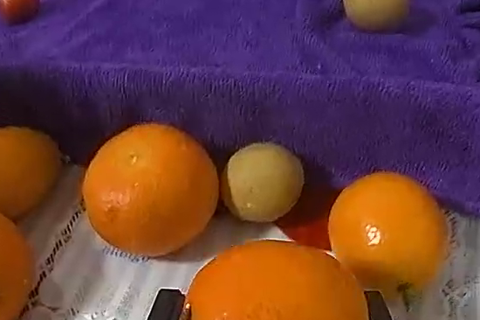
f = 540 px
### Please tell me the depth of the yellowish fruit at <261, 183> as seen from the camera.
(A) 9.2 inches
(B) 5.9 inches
(B) 5.9 inches

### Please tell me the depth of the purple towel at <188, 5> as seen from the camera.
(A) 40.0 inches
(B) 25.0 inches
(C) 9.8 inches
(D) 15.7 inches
(C) 9.8 inches

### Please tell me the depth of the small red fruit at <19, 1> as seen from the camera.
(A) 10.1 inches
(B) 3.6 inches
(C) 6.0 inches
(A) 10.1 inches

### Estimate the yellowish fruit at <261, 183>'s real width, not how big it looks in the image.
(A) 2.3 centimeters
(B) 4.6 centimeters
(A) 2.3 centimeters

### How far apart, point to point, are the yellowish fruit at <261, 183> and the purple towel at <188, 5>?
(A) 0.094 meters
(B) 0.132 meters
(B) 0.132 meters

